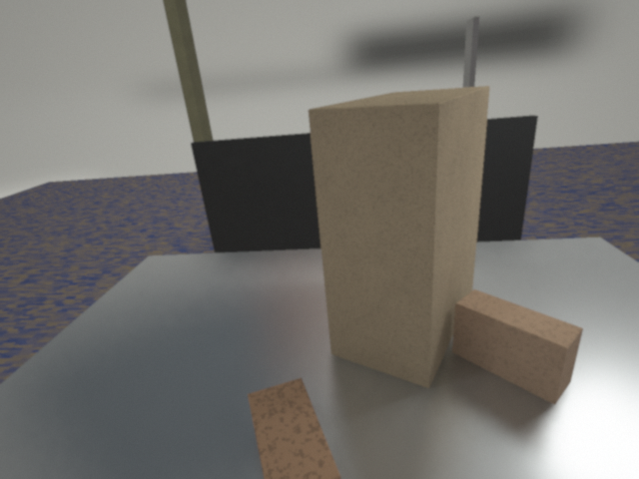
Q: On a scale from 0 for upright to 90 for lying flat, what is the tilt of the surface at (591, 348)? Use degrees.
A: Approximately 90 deg
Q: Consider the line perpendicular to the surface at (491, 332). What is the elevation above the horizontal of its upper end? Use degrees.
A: Approximately 0 deg
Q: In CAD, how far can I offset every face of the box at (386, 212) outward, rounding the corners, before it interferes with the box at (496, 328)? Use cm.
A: Approximately 0.6 cm
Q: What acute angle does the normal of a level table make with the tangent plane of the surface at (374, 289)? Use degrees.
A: Approximately 0 deg
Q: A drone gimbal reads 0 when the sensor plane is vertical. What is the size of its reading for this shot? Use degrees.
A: Approximately 23 deg
